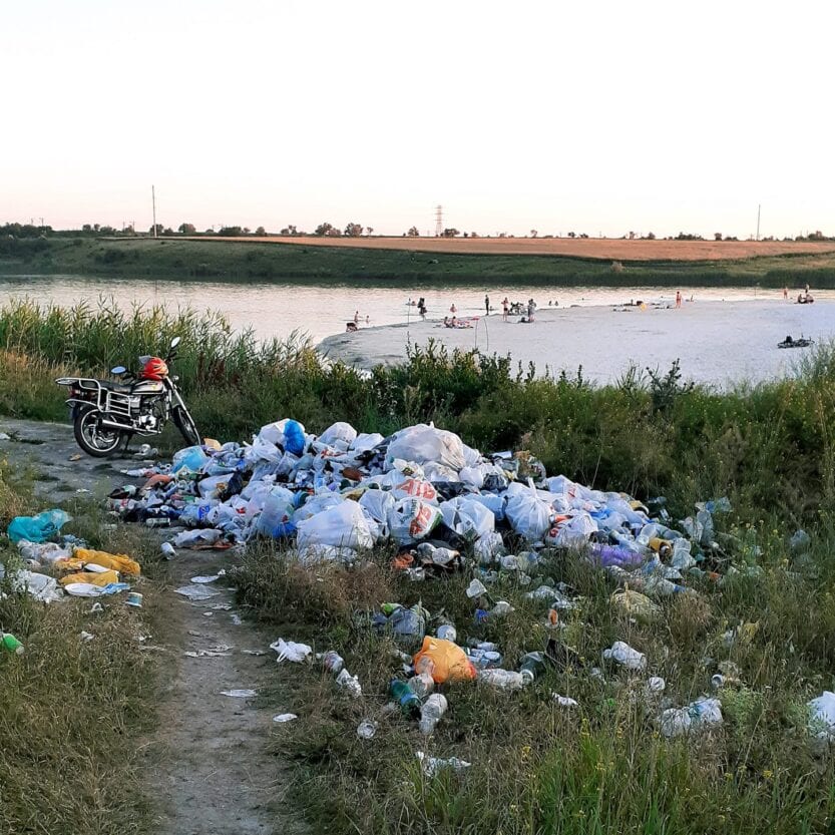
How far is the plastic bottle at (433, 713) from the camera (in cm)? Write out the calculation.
Edges: (443, 694), (420, 729)
True size ≈ 18.2 cm
Size in pixels = √((443 - 420)² + (729 - 694)²) = 42 px
Focal length ≈ 910 px
Depth = focal length × true size / size in pixels = 910 × 18.2 / 42 = 394.3 cm
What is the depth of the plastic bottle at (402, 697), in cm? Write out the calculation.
Edges: (391, 680), (419, 716)
True size ≈ 20.5 cm
Size in pixels = √((419 - 391)² + (716 - 680)²) = 46 px
Depth = focal length × true size / size in pixels = 910 × 20.5 / 46 = 405.5 cm
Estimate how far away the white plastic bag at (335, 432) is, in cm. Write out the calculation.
Edges: (320, 435), (356, 436)
True size ≈ 34.9 cm
Size in pixels = √((356 - 320)² + (436 - 435)²) = 36 px
Depth = focal length × true size / size in pixels = 910 × 34.9 / 36 = 882.2 cm
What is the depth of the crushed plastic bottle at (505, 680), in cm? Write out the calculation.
Edges: (478, 674), (533, 680)
True size ≈ 26.0 cm
Size in pixels = √((533 - 478)² + (680 - 674)²) = 55 px
Depth = focal length × true size / size in pixels = 910 × 26.0 / 55 = 430.2 cm
